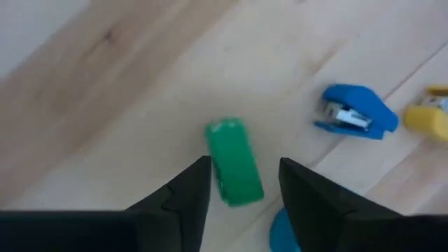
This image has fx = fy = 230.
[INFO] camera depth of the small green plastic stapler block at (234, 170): 10.1 cm
